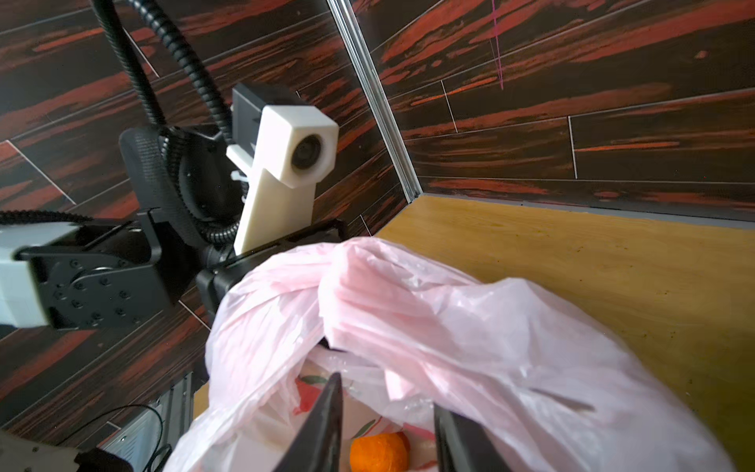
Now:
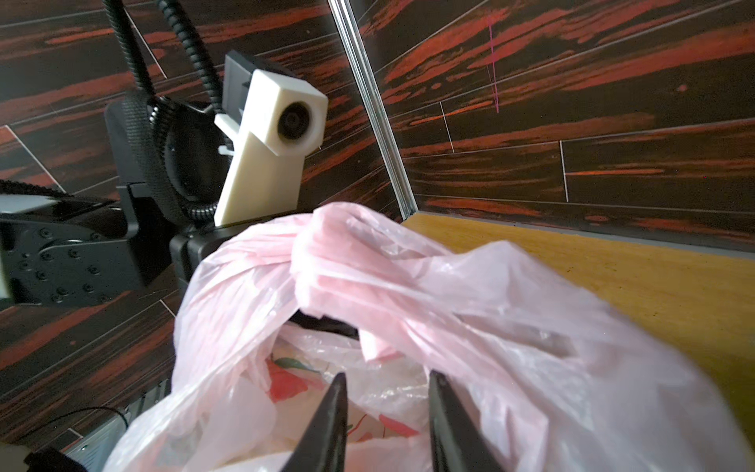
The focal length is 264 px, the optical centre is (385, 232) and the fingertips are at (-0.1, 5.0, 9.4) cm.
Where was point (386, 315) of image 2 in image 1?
[407, 357]
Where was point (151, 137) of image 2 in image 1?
[165, 168]
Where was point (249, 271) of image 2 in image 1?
[274, 299]
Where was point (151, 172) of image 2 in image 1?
[168, 200]
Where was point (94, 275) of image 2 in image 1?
[125, 300]
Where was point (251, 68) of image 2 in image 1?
[261, 104]
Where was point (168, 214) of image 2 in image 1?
[188, 239]
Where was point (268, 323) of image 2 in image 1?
[296, 350]
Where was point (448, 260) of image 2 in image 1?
[468, 294]
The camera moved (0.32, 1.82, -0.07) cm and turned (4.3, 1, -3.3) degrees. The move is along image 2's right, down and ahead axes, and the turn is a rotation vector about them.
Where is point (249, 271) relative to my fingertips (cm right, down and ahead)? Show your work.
In image 1: (274, 299)
Lens distortion: small
Without the rotation = (274, 299) rotated by (-4.3, -1, 3.3) degrees = (262, 314)
Parallax in y = 314 - 271 = 43 px
Pixels from centre = 314 - 232 = 82 px
Depth = (focal length * move down - pixels from centre * move ahead) / parallax = (264 * 1.82 - 82 * (-0.07)) / 43 = (480.48 - (-5.74)) / 43 = 486.22 / 43 = 11.3 cm
Right of the camera = (x - centre x) * depth / focal length = (249 - 385) * 11.3 / 264 = -5.8 cm
Down from the camera = (y - centre y) * depth / focal length = (271 - 232) * 11.3 / 264 = 1.7 cm
Offset = (right, down, depth) - fingertips = (-5.8, 1.7, 11.3) - (-0.1, 5.0, 9.4) = (-5.7, -3.3, 1.9) cm
Between the fingers? no
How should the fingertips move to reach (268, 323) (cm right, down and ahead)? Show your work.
In image 1: (296, 350)
Lens distortion: small
Without the rotation = (296, 350) rotated by (-4.3, -1, 3.3) degrees = (280, 370)
Parallax in y = 370 - 323 = 47 px
Pixels from centre = 370 - 232 = 138 px
Depth = (focal length * move down - pixels from centre * move ahead) / parallax = (264 * 1.82 - 138 * (-0.07)) / 47 = (480.48 - (-9.66)) / 47 = 490.14 / 47 = 10.4 cm
Right of the camera ~ -4.6 cm
Down from the camera ~ 3.4 cm
Offset = (right, down, depth) - fingertips = (-4.6, 3.4, 10.4) - (-0.1, 5.0, 9.4) = (-4.5, -1.6, 1.0) cm
Between the fingers? no
